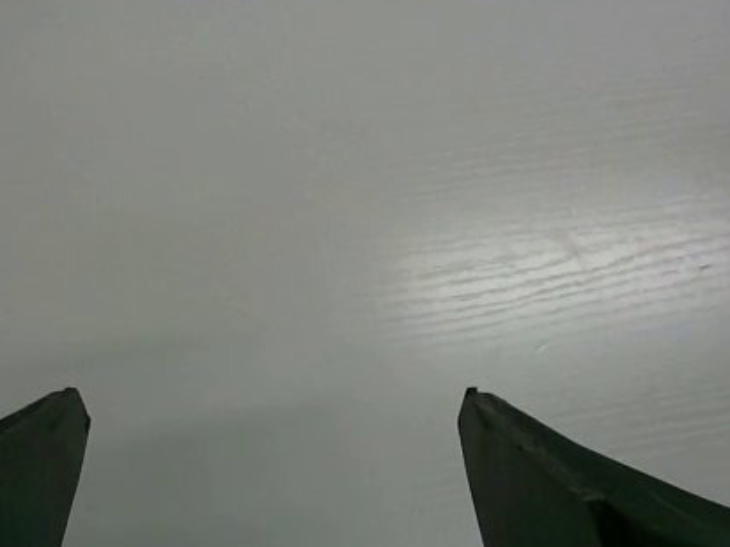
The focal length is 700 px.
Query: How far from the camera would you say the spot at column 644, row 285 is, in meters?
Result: 0.300
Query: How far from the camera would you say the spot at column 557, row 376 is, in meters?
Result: 0.294
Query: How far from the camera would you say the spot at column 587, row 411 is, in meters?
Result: 0.293
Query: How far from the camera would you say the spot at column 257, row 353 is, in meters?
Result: 0.286
